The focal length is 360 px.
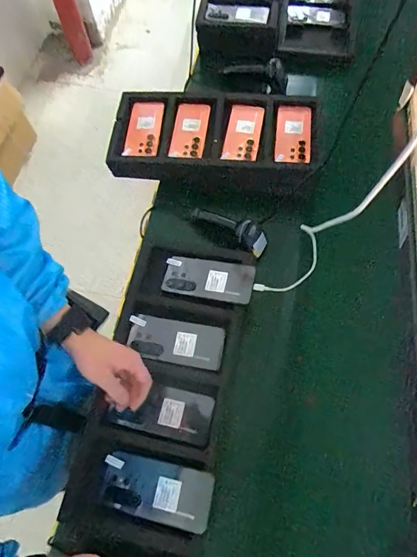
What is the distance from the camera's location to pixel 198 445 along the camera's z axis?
56.7cm

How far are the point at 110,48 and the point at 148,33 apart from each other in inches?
10.42

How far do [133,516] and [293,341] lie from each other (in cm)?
36.1

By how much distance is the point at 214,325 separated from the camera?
0.65 m

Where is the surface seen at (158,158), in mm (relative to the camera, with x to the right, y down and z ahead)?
(-111, -266, 802)

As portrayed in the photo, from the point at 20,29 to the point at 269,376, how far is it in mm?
2043

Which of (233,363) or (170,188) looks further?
(170,188)

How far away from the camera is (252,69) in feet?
3.16

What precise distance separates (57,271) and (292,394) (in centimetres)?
39.9

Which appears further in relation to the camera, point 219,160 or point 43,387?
point 219,160

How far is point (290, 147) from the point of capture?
0.80m

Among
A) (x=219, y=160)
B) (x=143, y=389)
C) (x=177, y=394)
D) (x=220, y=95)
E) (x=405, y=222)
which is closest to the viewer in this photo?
(x=405, y=222)

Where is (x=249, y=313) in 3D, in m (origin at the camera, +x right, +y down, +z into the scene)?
(0.073, 0.062, 0.641)

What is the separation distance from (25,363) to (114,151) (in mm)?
540

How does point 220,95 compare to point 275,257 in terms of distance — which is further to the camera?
point 220,95

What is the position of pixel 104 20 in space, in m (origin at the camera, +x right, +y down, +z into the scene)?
(-0.578, -1.433, 2.003)

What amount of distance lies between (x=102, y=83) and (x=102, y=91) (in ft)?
0.12

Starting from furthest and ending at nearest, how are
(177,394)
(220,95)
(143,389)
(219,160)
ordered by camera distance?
(220,95) > (219,160) > (177,394) > (143,389)

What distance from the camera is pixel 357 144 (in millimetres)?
748

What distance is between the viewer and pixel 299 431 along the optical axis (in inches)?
21.60

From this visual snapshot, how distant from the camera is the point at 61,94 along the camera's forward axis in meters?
1.92

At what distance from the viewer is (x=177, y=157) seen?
80.2 centimetres

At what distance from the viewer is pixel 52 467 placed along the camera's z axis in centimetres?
55.2
